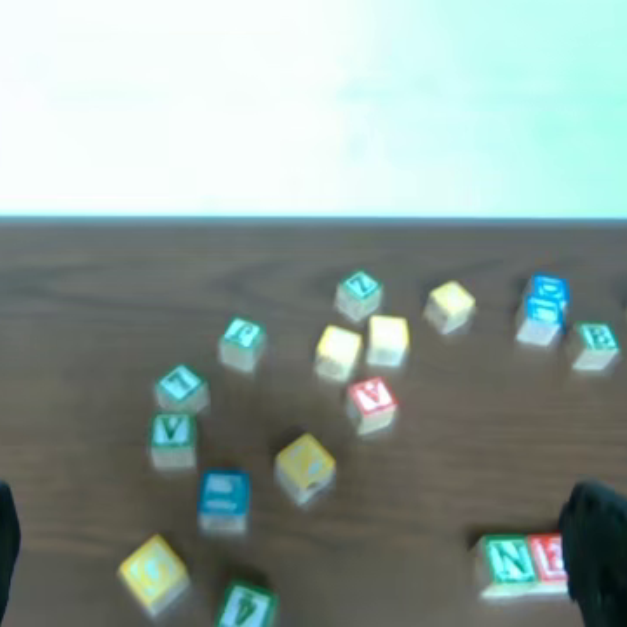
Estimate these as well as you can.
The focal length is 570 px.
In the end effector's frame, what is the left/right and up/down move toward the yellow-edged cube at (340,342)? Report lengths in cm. 4.6 cm to the right, then 15.4 cm down.
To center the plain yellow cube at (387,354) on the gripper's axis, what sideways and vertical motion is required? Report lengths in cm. 8.6 cm to the right, then 16.8 cm down.
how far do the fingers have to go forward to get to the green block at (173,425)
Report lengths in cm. 26.0 cm.
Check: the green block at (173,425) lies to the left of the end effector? Yes.
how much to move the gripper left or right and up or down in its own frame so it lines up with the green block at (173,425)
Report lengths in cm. 8.0 cm to the left, then 18.0 cm down.
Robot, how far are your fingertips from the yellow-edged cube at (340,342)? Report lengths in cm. 37.3 cm.
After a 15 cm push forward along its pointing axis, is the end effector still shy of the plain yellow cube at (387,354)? Yes.
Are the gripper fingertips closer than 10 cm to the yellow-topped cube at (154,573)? No.
